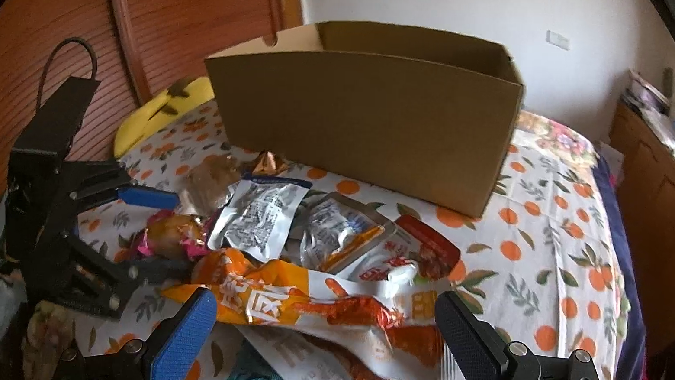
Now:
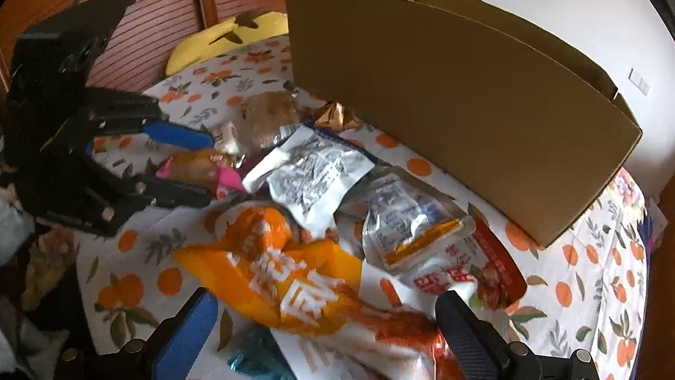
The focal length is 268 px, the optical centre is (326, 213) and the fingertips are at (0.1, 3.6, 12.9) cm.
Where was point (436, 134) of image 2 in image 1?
[354, 156]
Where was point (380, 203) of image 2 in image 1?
[313, 225]
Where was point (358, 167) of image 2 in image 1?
[293, 197]
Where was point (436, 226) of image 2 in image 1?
[360, 235]
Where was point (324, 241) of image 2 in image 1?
[274, 260]
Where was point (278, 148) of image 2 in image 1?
[227, 206]
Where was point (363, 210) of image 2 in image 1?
[301, 233]
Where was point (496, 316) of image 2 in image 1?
[440, 284]
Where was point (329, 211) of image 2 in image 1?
[281, 241]
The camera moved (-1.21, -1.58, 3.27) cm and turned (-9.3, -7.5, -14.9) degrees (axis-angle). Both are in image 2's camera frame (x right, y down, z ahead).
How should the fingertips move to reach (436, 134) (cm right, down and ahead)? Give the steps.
In image 1: (354, 156)
Lens distortion: too large to triangulate
Depth ≈ 18.4 cm
Right of the camera ≈ 8.3 cm
Down from the camera ≈ -6.0 cm
Offset = (right, down, depth) - fingertips = (8.3, -6.0, 18.4) - (0.1, 3.6, 12.9) = (8.2, -9.6, 5.5) cm
Between the fingers? no
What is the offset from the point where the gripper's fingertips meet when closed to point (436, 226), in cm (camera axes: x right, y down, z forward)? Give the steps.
In image 1: (360, 235)
Lens distortion: too large to triangulate
Depth ≈ 14.3 cm
Right of the camera ≈ 6.3 cm
Down from the camera ≈ 0.7 cm
Offset = (right, down, depth) - fingertips = (6.3, 0.7, 14.3) - (0.1, 3.6, 12.9) = (6.2, -2.9, 1.4) cm
Between the fingers? no
